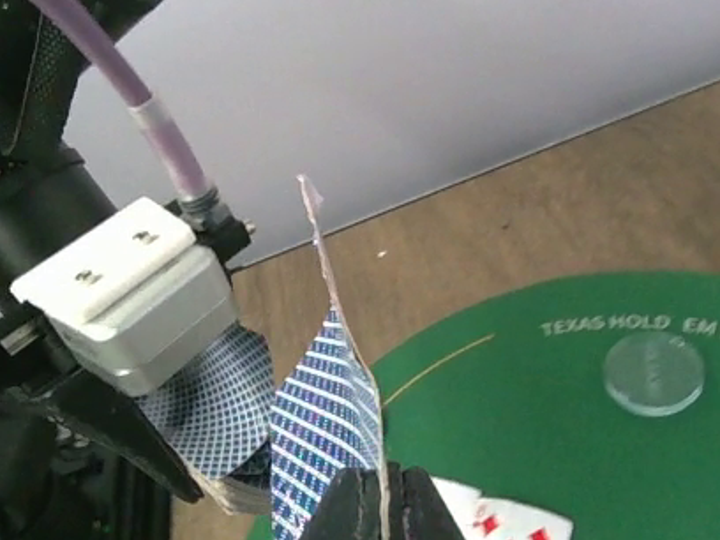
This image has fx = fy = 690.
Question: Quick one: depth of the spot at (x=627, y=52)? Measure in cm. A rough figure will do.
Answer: The spot at (x=627, y=52) sits about 67 centimetres away.

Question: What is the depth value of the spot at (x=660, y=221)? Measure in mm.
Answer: 539 millimetres from the camera.

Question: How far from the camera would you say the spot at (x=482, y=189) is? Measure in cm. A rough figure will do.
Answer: The camera is 64 centimetres from the spot at (x=482, y=189).

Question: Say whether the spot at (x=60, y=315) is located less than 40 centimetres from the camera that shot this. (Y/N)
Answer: Y

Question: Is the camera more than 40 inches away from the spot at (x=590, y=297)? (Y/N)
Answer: N

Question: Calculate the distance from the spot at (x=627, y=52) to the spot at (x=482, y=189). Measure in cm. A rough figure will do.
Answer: approx 21 centimetres

